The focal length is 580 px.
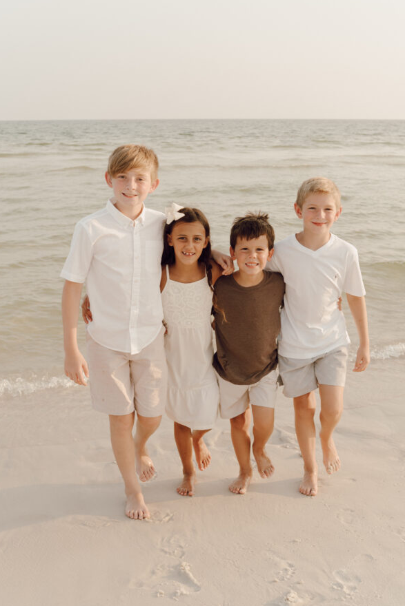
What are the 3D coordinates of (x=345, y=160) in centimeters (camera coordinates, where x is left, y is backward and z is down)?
(-524, -2131, -523)

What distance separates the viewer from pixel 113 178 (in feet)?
8.90

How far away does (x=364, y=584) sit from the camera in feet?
7.60

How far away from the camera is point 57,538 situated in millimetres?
2670

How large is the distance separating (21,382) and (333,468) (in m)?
2.47

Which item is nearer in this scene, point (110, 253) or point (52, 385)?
point (110, 253)

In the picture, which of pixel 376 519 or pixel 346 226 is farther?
pixel 346 226

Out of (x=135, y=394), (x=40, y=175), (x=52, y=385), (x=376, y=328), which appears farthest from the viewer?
(x=40, y=175)

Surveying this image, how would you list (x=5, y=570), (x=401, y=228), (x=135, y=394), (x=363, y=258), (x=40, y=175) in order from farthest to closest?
(x=40, y=175), (x=401, y=228), (x=363, y=258), (x=135, y=394), (x=5, y=570)

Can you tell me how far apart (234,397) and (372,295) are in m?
3.97

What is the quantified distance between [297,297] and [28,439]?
6.28 ft

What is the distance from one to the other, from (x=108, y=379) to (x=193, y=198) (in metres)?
9.89

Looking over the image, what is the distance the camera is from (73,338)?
2681mm

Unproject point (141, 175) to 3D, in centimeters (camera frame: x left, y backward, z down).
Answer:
(28, -271, -59)

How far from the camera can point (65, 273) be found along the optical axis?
262 cm

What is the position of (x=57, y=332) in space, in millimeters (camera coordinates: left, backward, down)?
(1340, -5418, 271)

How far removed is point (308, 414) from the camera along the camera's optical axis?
3.06 meters

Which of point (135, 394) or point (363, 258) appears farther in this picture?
point (363, 258)

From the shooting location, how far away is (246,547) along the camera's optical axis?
8.45 ft

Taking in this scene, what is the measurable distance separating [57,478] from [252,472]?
1.06m

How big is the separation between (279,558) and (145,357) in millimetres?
1079

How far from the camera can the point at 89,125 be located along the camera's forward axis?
58630 mm

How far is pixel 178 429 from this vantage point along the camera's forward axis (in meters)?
3.09
